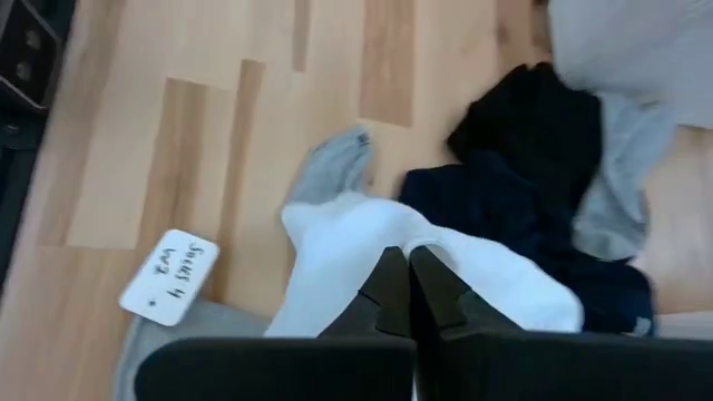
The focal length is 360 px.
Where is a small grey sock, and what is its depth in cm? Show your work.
Pixel: (332, 173)
Edges: (321, 143), (335, 196)
Size in the image = sqrt((335 - 321)**2 + (196 - 143)**2) = 55 px
True size ~ 3.9 cm
Distance from the camera = focal length * true size / size in the image = 360 * 3.9 / 55 = 25.5 cm
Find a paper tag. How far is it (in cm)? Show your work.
Pixel: (159, 294)
Edges: (145, 260), (197, 294)
Size in the image = sqrt((197 - 145)**2 + (294 - 260)**2) = 62 px
True size ~ 3.6 cm
Distance from the camera = focal length * true size / size in the image = 360 * 3.6 / 62 = 20.9 cm
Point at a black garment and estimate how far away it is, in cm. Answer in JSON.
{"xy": [474, 198], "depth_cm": 25.1}
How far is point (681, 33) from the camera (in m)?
0.258
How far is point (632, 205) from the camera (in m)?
0.296
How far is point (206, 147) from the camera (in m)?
0.230
